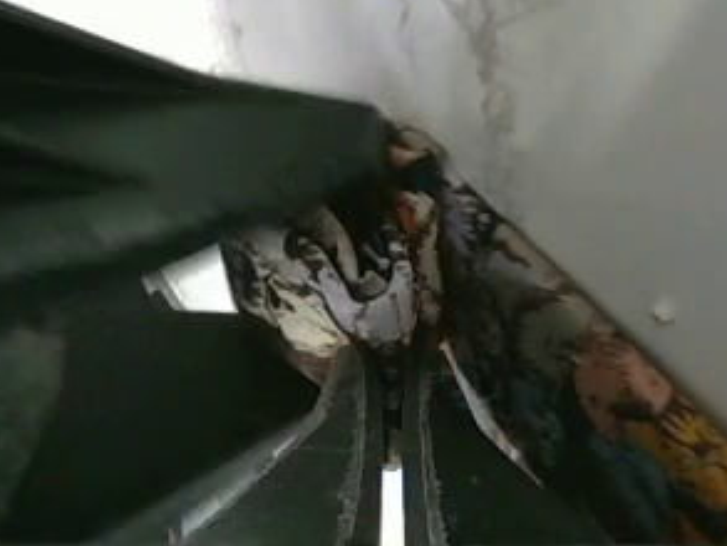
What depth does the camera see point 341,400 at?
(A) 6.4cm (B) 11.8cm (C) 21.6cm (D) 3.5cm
B
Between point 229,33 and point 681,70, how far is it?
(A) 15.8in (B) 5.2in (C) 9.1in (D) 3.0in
B
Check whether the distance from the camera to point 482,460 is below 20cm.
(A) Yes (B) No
A
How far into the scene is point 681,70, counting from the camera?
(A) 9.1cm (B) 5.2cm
A
